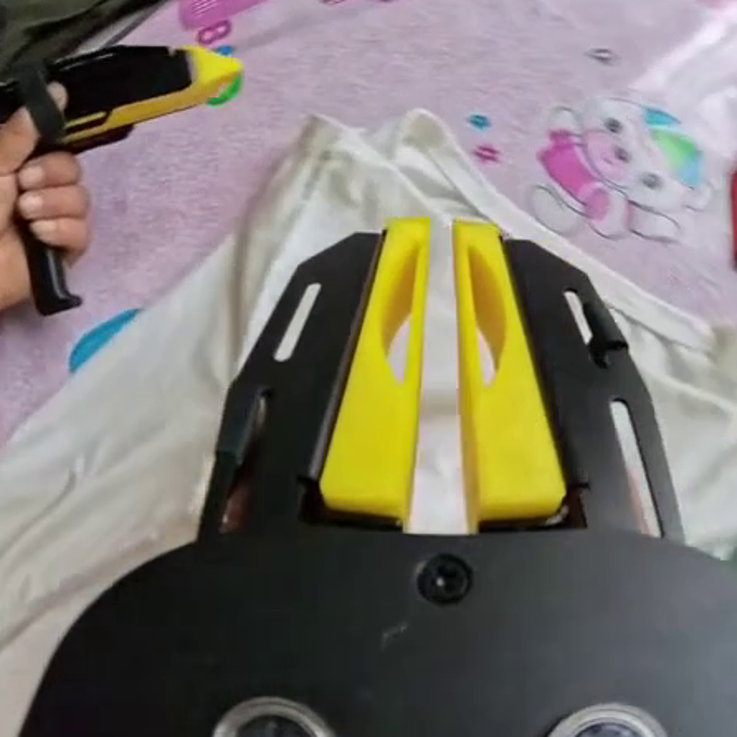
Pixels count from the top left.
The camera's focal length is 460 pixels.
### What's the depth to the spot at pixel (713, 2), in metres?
0.274 metres

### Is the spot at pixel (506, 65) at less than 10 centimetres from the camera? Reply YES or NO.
NO

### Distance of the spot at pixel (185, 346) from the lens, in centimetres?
26.9 centimetres

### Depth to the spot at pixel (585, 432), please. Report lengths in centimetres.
7.0 centimetres

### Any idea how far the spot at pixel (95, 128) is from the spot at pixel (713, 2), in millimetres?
552 millimetres

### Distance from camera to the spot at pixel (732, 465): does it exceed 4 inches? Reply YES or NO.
YES

